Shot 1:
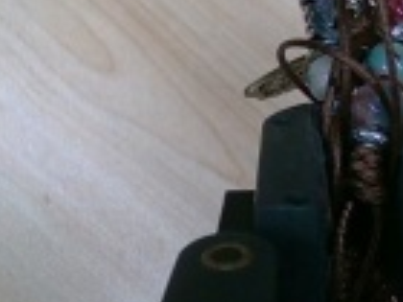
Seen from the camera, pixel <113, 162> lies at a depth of 7 inches.
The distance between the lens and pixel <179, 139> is 7 inches.
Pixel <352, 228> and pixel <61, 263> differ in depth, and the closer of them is pixel <352, 228>.
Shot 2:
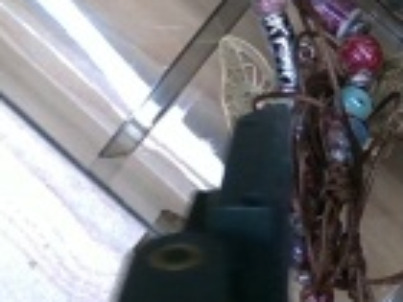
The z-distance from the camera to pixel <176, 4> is 7 inches.
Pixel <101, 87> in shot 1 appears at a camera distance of 7 inches.
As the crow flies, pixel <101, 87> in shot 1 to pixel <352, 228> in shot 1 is 4 inches.
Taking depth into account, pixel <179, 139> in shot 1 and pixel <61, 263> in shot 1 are 2 inches apart.
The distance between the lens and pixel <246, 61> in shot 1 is 7 inches.
